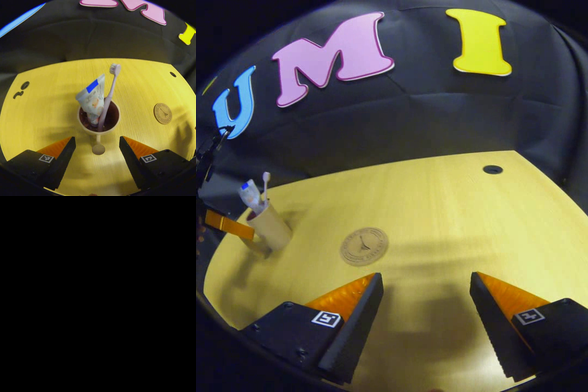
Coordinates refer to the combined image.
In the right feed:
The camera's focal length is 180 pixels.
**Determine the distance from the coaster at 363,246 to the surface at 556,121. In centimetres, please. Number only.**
70

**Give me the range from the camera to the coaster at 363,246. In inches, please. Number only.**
12

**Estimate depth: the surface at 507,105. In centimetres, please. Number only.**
37

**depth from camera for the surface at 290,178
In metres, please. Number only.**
0.66

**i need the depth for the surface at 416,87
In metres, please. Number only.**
0.38

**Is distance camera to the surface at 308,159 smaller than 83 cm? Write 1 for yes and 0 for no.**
1

